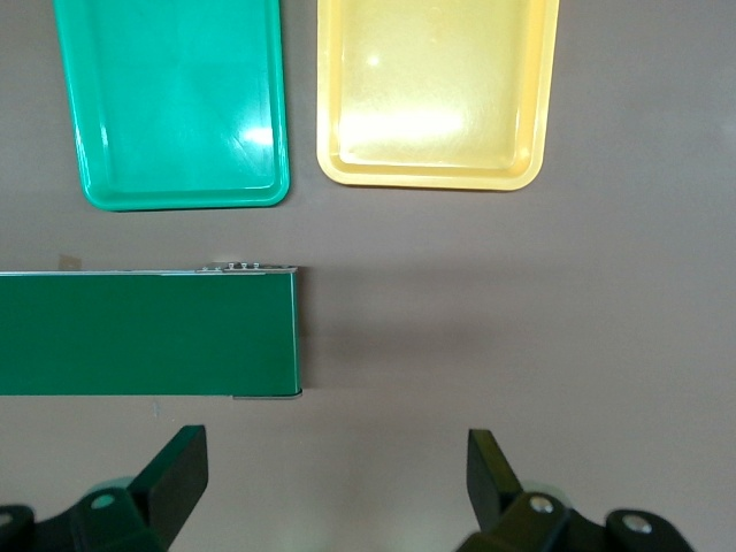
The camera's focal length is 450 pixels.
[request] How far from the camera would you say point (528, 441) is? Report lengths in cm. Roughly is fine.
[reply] About 61 centimeters from the camera.
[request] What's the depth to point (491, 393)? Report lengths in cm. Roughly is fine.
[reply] Point (491, 393) sits about 60 centimeters away.
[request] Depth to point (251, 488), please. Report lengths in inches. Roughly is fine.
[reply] 25 inches or so.
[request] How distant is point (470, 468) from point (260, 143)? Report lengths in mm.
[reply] Roughly 486 millimeters in a straight line.
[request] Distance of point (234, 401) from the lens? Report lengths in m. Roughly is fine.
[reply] Its depth is about 0.61 meters.
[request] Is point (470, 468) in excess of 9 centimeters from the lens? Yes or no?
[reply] Yes.
